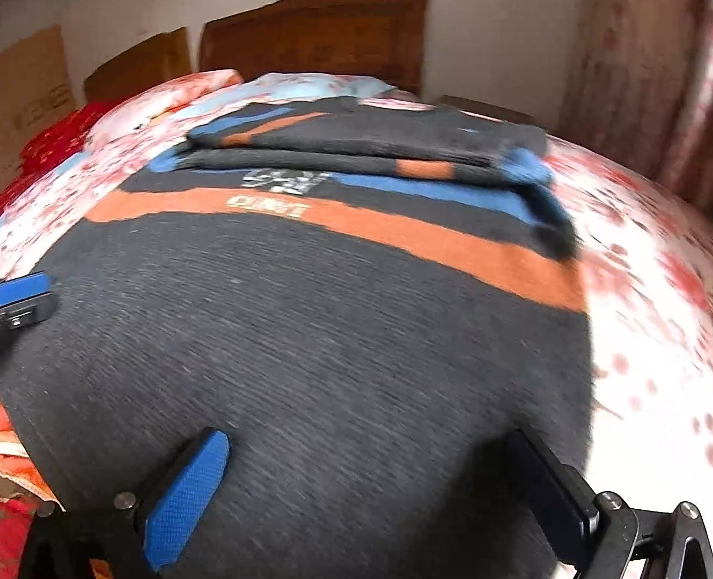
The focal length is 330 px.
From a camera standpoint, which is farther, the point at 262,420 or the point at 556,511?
the point at 262,420

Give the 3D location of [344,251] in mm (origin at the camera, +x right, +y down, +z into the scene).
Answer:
(-6, -21, 179)

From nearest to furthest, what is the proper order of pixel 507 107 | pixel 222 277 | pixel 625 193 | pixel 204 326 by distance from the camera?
pixel 204 326
pixel 222 277
pixel 625 193
pixel 507 107

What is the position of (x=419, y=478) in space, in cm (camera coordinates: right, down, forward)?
(2.1, 6.3, 9.6)

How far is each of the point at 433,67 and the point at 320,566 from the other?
1930 mm

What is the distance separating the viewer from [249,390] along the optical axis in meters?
0.122

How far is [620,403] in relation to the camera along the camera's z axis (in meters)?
0.113

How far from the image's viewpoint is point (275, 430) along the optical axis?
0.362 ft

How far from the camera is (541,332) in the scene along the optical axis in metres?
0.135

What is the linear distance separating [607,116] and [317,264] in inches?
41.58

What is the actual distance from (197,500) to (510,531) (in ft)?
0.334

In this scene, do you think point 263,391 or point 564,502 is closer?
point 564,502

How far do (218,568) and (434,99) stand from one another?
1.946 metres

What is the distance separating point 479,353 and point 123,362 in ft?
0.553

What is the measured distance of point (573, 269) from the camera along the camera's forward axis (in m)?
0.161

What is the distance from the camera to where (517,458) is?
3.48 inches

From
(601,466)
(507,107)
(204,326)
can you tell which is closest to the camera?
(601,466)

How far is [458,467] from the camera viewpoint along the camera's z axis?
0.321 feet

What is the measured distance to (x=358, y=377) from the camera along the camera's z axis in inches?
4.94

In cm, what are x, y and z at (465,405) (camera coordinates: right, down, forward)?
(4.1, 4.3, 11.5)

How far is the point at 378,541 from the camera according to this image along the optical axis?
8.1 centimetres

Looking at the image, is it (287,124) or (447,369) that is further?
(287,124)

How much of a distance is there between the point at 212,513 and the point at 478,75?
1.896 metres
